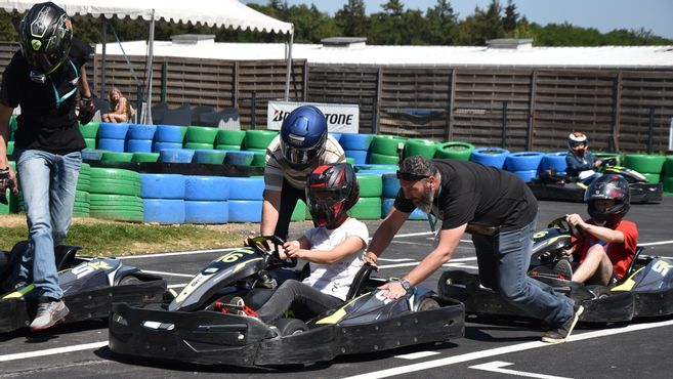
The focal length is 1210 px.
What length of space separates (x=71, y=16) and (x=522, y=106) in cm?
1142

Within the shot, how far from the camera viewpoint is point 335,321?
6602 millimetres

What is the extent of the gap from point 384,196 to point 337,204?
340 inches

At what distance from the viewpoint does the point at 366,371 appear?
6402 mm

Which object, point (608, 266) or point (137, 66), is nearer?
point (608, 266)

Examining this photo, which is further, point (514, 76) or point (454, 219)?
point (514, 76)

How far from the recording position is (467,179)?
22.6 feet

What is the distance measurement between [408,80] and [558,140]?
14.5 ft

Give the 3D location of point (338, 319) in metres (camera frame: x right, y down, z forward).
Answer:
(0.01, 0.71, 6.62)

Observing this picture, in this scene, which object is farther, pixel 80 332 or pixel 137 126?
pixel 137 126

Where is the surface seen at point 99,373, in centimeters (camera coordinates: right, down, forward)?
(-122, 95, 622)

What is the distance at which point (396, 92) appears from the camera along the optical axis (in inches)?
1235

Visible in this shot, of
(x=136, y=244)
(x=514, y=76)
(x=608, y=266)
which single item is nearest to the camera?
(x=608, y=266)

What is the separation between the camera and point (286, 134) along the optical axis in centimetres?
742

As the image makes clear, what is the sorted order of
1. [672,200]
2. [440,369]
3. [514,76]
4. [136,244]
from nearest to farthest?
[440,369], [136,244], [672,200], [514,76]

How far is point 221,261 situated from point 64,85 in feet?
5.09

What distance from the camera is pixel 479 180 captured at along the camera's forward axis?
7.01m

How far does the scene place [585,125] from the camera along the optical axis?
29266 mm

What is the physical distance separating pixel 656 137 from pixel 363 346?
74.3ft

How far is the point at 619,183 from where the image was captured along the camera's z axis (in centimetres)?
842

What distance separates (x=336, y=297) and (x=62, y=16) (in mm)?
2352

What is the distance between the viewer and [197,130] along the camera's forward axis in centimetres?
2170

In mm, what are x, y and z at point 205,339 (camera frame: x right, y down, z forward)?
(-674, 772, 6203)
